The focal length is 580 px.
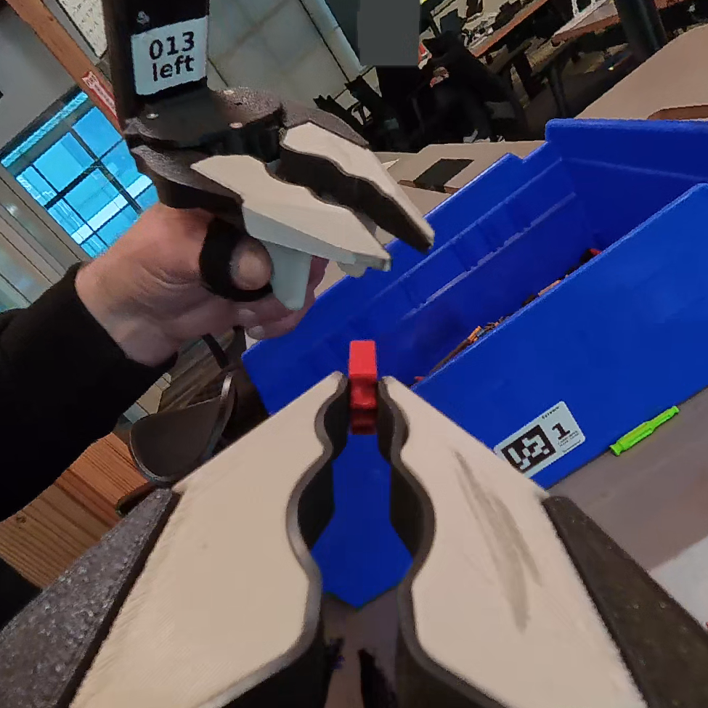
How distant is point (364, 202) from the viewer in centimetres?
26.3

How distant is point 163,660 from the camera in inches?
2.54

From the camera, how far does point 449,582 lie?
0.08 meters

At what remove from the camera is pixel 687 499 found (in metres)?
0.24

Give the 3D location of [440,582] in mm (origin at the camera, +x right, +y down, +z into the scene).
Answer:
(12, 32, 76)

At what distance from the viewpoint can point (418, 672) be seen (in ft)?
0.21

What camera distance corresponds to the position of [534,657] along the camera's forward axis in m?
0.06

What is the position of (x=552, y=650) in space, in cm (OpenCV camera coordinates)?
(2.4, 3.6, 6.5)

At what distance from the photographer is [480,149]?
149.2cm

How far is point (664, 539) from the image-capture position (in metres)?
0.24

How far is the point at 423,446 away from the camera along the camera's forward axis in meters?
0.10
